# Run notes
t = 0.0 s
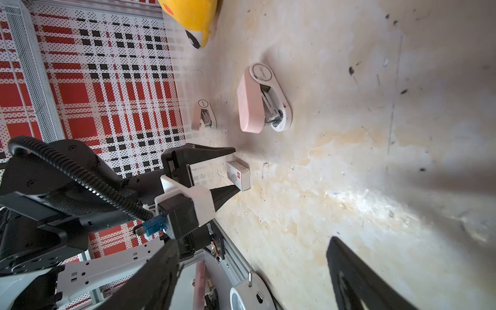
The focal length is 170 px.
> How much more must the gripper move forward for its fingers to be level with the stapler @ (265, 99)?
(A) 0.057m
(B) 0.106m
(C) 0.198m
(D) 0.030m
B
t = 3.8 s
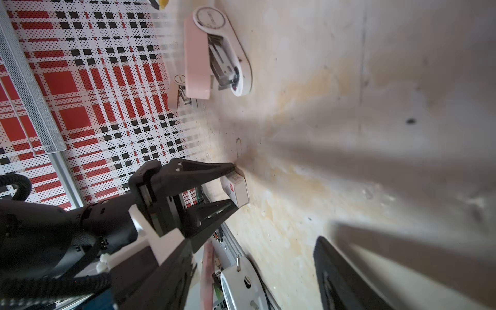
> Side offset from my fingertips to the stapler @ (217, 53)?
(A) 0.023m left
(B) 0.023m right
A
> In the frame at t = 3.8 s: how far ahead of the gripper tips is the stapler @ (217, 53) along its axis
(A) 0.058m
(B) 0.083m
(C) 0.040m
B
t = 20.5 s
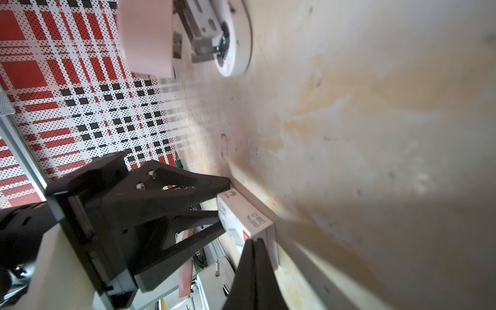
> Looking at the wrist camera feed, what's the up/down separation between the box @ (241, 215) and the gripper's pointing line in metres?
0.007m up.
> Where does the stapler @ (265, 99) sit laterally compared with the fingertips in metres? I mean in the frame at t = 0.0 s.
0.015m right.
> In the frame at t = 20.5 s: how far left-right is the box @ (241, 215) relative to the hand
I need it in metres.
0.005m left.
